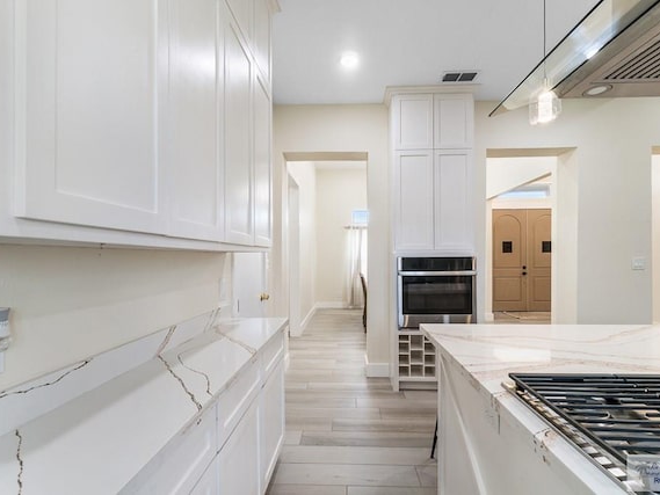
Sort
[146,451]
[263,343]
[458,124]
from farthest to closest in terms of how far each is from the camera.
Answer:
[458,124] → [263,343] → [146,451]

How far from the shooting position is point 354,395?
9.81 feet

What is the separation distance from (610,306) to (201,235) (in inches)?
157

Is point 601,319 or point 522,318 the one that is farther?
point 522,318

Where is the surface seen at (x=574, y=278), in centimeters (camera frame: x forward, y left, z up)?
(330, -258, -33)

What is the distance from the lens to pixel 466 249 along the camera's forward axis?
10.1 feet

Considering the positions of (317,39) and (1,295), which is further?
(317,39)

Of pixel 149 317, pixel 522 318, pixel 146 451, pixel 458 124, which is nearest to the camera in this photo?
pixel 146 451

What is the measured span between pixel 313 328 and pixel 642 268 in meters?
4.30

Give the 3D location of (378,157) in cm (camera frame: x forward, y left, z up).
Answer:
(345, -53, 97)

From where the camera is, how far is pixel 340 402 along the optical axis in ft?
9.39

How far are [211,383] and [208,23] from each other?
4.40 feet

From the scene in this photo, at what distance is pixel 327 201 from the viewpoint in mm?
7378

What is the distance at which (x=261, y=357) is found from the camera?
5.27 feet

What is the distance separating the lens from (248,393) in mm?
1383

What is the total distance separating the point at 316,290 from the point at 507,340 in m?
5.99

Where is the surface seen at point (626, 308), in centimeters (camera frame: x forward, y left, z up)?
(321, -307, -63)

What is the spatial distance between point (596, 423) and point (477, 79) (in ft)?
10.4

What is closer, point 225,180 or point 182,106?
point 182,106

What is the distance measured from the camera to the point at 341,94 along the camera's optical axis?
3269mm

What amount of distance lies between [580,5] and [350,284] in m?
5.82

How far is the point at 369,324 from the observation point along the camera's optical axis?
11.5ft

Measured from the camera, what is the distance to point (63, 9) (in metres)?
0.65
